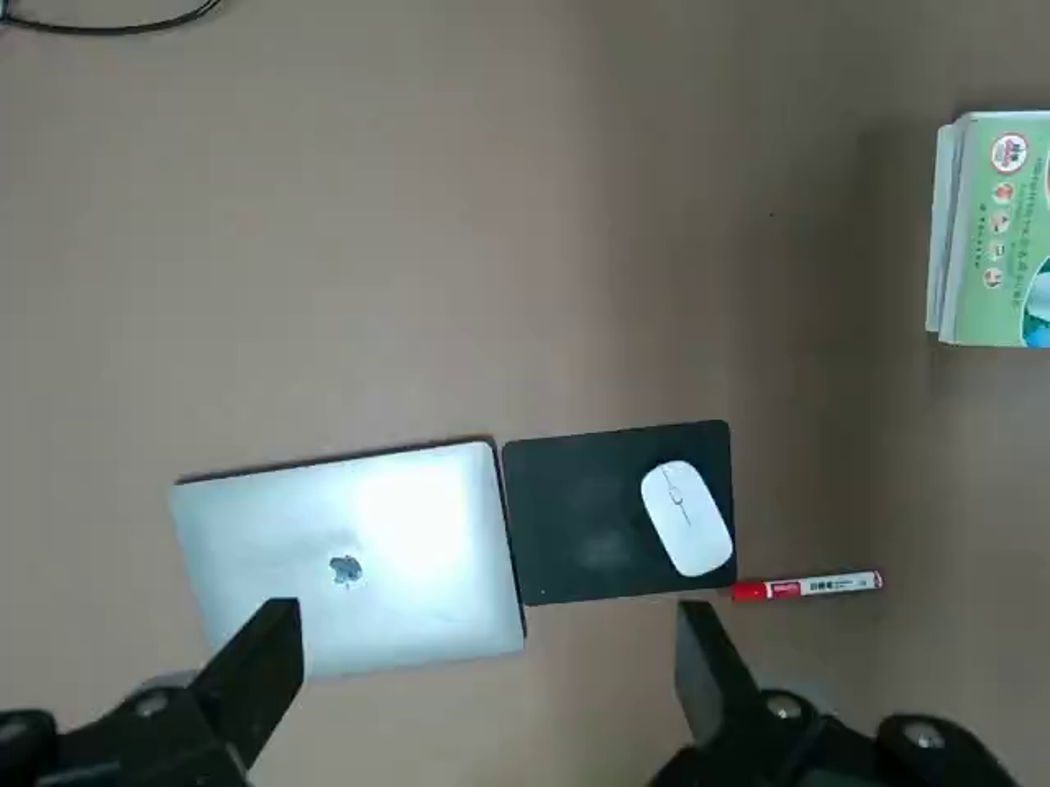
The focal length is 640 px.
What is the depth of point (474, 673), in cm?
62.3
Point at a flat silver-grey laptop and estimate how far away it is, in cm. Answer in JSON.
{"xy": [345, 553], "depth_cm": 59.0}
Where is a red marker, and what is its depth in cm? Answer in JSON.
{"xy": [806, 584], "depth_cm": 59.5}
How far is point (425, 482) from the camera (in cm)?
57.8
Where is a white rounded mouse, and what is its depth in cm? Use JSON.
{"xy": [686, 514], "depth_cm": 56.7}
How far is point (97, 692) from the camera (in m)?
0.629
